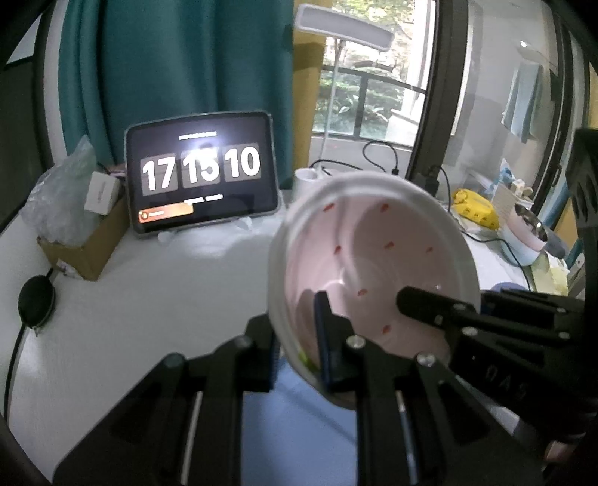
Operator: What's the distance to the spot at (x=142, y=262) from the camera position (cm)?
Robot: 27.3 centimetres.
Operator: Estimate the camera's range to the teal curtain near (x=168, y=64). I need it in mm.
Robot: 240 millimetres.
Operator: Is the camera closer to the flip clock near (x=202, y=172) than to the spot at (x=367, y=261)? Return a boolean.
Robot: False
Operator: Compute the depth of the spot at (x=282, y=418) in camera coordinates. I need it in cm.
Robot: 14.7 centimetres.
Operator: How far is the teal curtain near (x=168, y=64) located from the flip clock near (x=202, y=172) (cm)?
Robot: 20.4 centimetres.
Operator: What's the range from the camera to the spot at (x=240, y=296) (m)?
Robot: 0.257 metres.
